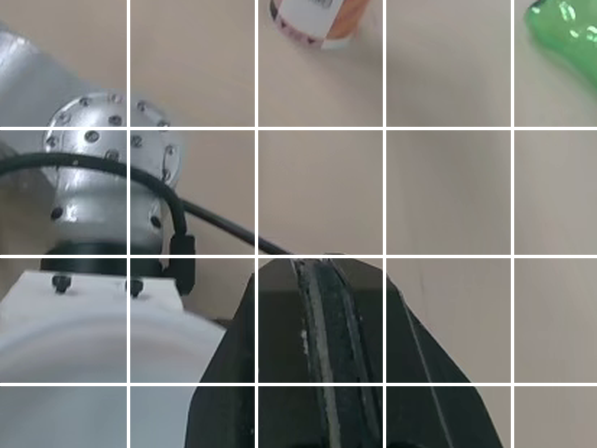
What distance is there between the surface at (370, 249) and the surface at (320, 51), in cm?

16.1 centimetres

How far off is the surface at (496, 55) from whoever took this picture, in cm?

48.7 centimetres

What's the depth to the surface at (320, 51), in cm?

41.0 centimetres

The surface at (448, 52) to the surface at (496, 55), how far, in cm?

5.0 centimetres

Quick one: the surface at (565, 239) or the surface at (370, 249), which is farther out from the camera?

the surface at (565, 239)

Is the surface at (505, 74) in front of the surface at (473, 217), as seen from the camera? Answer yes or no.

no

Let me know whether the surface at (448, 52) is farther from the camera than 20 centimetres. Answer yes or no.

yes

